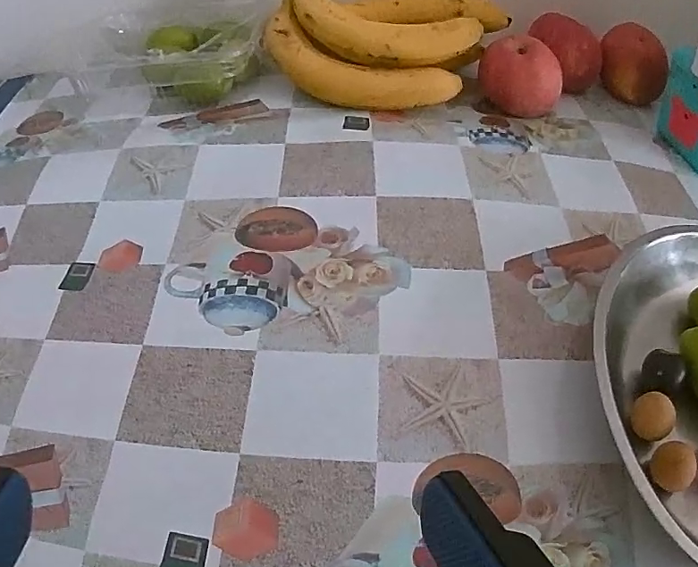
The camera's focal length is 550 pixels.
distance from camera to pixel column 542, row 436? Reply in plain English.
Looking through the camera, pixel column 542, row 436 is about 26.1cm away.
Taking depth into account, what's the distance between pixel column 121, row 354 and pixel column 592, row 477? Reply in plain English.
The segment joining pixel column 121, row 354 and pixel column 592, row 477 has a length of 26.2cm.
how far is it pixel column 542, row 436 to pixel column 76, row 4
Reply in plain English.
Between pixel column 542, row 436 and pixel column 76, row 4, the distance is 58.6cm.
Which object lies further away from the lens, pixel column 76, row 4 or pixel column 552, row 287? Reply in plain English.
Seen from the camera, of pixel column 76, row 4 and pixel column 552, row 287 the further one is pixel column 76, row 4.
Please tell me the depth of pixel column 222, row 289 as seen from the camera. Reply in plain English.
Pixel column 222, row 289 sits 31.9cm from the camera.
Along the viewing direction, how far away is pixel column 121, row 354? Reply in plain English.
The camera sees pixel column 121, row 354 at a depth of 28.8cm.
Compute the depth of pixel column 115, row 256 in camera coordinates. Reply in plain English.
From where the picture was taken, pixel column 115, row 256 is about 33.8cm away.
please estimate depth for pixel column 592, row 477
Reply in plain English.
Pixel column 592, row 477 appears at a camera distance of 24.5cm.
